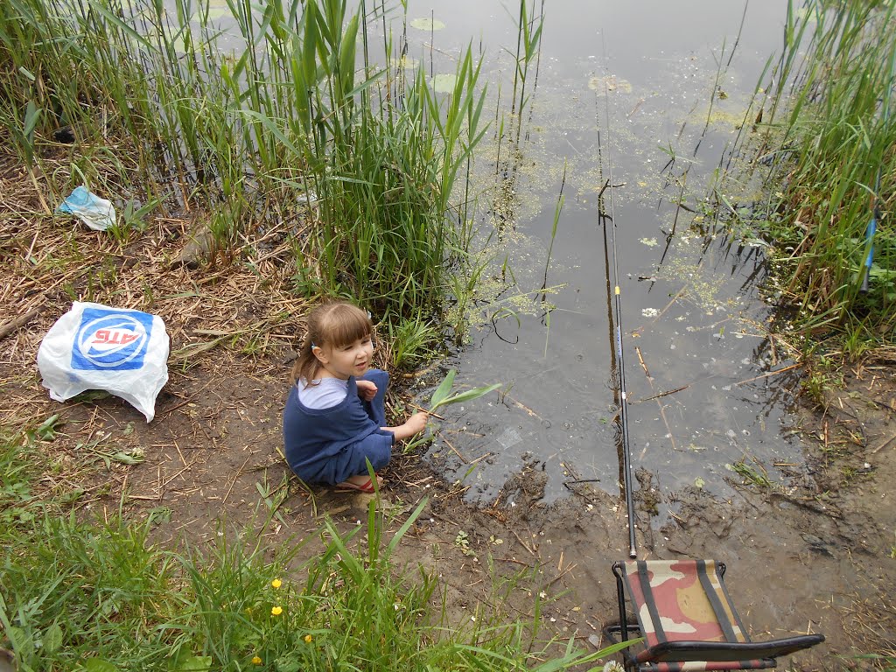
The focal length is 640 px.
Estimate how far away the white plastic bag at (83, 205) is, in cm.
292.4
